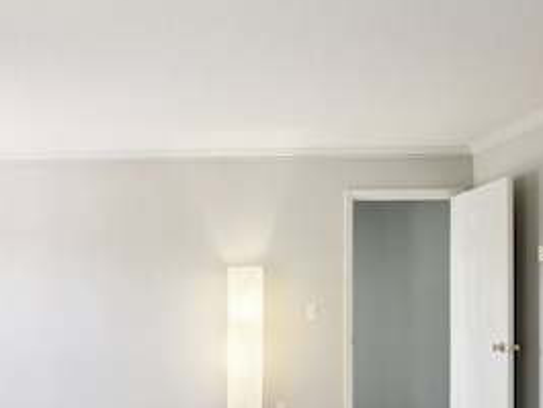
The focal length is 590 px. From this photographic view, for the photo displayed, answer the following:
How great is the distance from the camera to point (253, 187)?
509 centimetres

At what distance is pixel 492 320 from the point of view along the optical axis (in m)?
4.64

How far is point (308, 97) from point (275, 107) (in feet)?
0.80

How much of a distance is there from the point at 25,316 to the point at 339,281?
2644 mm

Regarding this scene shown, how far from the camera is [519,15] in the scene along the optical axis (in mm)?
3048

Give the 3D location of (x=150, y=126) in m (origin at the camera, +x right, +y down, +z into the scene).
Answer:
(-0.88, -0.55, 4.22)

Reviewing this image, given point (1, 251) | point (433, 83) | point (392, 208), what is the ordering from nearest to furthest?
point (433, 83), point (1, 251), point (392, 208)

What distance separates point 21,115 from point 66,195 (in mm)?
1097

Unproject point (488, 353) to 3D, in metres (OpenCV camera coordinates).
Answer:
(1.51, 1.12, 4.64)

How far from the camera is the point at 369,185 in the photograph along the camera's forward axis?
17.4ft

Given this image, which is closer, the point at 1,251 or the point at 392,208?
the point at 1,251

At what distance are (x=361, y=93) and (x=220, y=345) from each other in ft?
7.37

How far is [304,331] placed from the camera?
500 cm

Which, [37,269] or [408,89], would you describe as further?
[37,269]

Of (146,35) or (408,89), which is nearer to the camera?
(146,35)

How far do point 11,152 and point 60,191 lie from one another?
51cm

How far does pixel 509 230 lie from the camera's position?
460cm

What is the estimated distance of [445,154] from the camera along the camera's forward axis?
213 inches

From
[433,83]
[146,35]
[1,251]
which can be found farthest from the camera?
[1,251]

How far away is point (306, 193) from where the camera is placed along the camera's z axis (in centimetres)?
518

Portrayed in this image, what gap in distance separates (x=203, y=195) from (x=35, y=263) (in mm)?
1526

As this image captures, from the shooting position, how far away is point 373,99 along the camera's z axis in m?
4.02

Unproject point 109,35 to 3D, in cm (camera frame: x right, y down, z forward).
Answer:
(-77, -78, 280)
